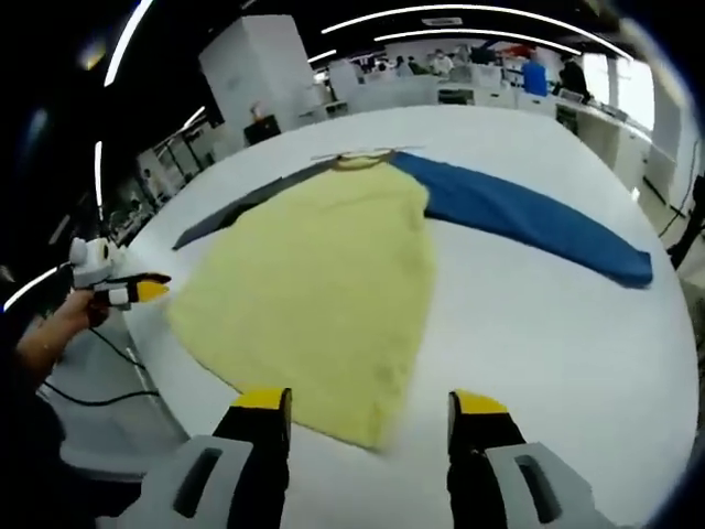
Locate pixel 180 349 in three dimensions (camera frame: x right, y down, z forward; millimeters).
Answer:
(-233, 86, 220)

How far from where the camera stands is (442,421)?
123 millimetres

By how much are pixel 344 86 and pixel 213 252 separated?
8.011ft

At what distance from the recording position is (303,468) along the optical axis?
119mm

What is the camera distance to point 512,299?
0.533 ft

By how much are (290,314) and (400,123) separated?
0.646 meters

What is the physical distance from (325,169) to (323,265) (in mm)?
276

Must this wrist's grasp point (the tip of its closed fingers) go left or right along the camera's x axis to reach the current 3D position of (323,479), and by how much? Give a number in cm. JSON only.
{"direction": "left", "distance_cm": 3.8}

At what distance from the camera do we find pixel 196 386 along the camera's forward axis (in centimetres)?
18.2

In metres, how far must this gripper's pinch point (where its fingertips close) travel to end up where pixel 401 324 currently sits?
0.054

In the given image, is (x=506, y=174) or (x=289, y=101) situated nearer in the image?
(x=506, y=174)

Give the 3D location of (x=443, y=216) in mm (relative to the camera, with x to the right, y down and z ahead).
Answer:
(87, -73, 242)

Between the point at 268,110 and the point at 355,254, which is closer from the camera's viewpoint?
the point at 355,254

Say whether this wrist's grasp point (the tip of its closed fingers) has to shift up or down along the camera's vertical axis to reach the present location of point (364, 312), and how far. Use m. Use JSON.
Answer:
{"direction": "up", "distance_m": 0.031}

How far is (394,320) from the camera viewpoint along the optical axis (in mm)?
177

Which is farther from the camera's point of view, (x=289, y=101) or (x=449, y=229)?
(x=289, y=101)

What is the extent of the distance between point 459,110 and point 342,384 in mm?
885

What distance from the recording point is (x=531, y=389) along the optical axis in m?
0.115

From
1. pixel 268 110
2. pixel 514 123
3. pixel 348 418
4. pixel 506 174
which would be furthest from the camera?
pixel 268 110

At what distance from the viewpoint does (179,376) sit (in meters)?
0.195

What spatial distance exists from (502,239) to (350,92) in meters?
2.515

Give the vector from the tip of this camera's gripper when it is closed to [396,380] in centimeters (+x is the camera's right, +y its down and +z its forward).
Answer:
(1.0, 1.1, 1.9)

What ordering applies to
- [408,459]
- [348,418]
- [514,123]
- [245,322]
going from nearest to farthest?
1. [408,459]
2. [348,418]
3. [245,322]
4. [514,123]

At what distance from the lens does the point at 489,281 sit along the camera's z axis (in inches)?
7.03

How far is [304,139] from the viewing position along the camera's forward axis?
747 millimetres

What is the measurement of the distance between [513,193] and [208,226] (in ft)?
1.898

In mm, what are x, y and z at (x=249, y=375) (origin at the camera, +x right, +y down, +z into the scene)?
(-101, 82, 177)
